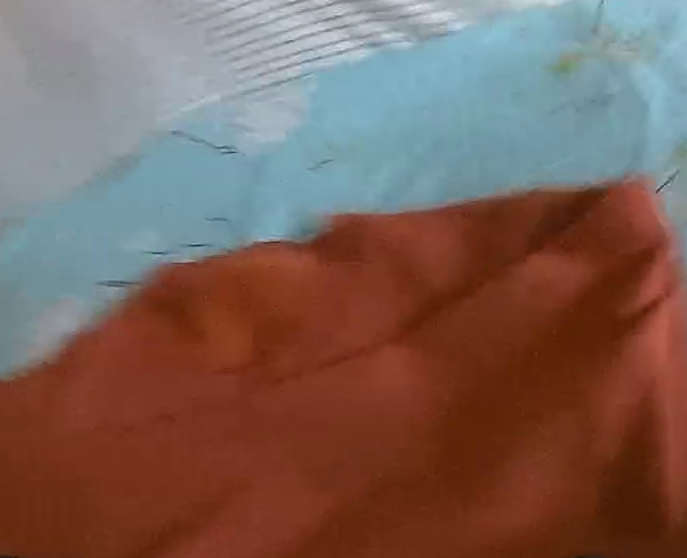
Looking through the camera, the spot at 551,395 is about 21.8 centimeters away.
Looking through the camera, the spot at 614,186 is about 23.6 centimeters away.
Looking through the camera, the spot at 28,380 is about 41.4 centimeters away.
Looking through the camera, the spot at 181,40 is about 45.2 centimeters away.
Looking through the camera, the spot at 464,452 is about 22.9 centimeters away.
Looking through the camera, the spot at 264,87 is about 47.9 centimeters away.
